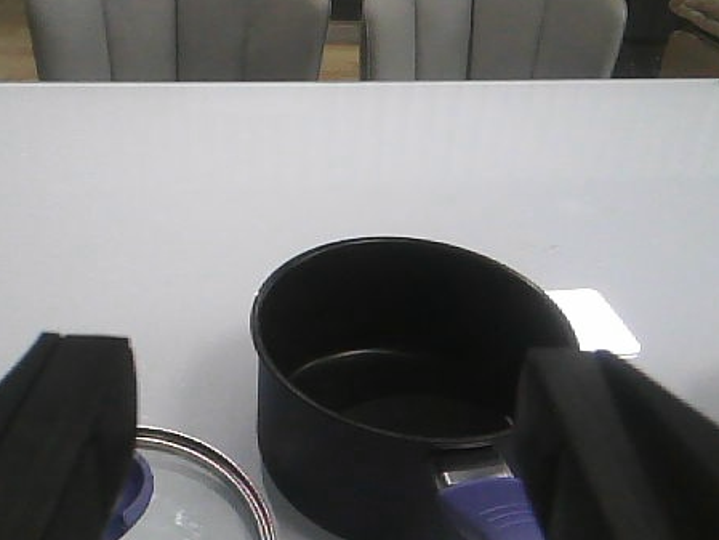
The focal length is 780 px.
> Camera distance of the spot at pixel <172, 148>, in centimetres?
~75.5 centimetres
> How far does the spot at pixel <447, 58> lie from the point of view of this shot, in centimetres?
~141.6 centimetres
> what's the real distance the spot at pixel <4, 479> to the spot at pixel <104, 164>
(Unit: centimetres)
~67.7 centimetres
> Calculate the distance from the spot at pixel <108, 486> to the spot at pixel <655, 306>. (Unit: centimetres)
~56.5 centimetres
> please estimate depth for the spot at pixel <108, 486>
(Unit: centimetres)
~9.5 centimetres
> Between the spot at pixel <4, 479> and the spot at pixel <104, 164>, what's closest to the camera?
the spot at pixel <4, 479>
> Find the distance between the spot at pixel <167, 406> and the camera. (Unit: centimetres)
~47.0 centimetres
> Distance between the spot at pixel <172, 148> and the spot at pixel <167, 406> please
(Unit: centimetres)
~35.4 centimetres
